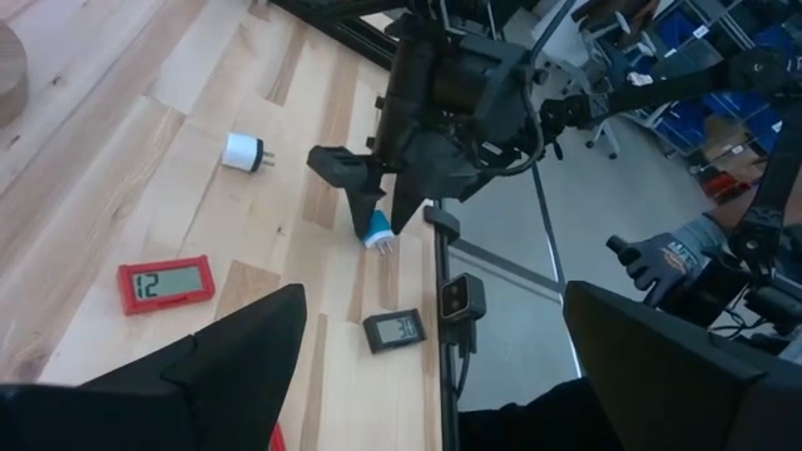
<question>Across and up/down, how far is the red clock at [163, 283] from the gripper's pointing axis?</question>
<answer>left 19.9 cm and down 9.2 cm</answer>
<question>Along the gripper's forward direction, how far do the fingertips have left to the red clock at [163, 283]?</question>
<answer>18.5 cm</answer>
